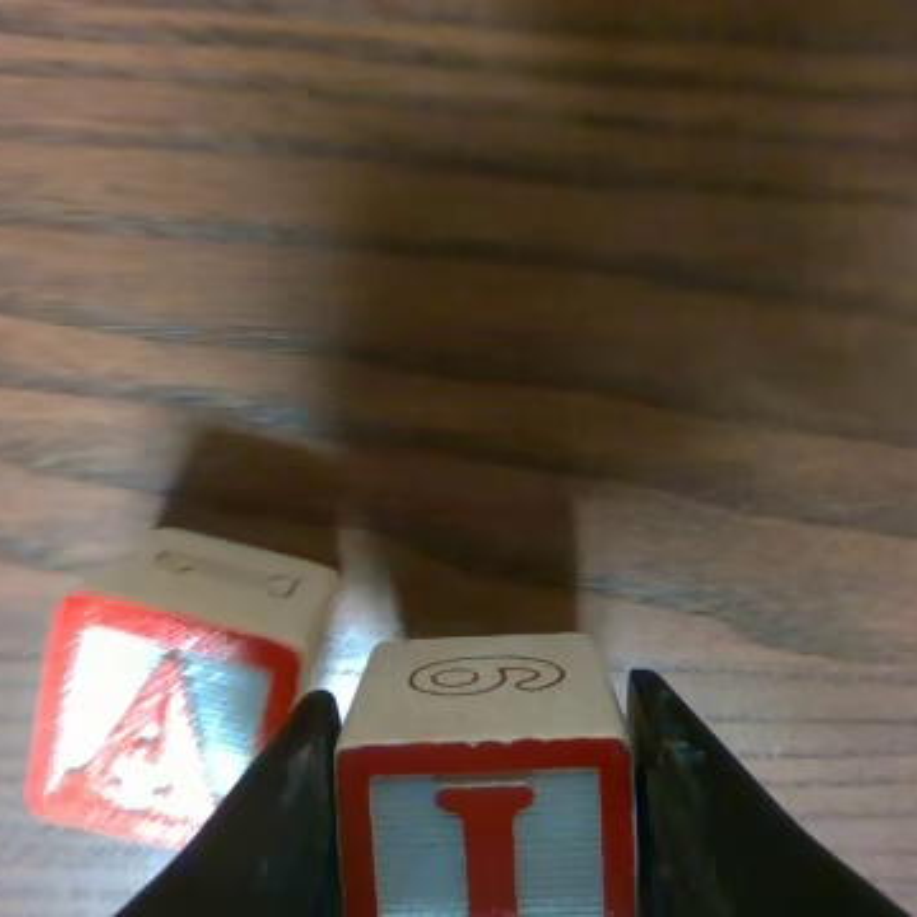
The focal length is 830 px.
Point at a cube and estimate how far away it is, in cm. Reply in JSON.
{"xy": [485, 790], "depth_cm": 7.9}
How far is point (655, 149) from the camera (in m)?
0.117
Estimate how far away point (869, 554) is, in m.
0.125
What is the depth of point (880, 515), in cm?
12.5
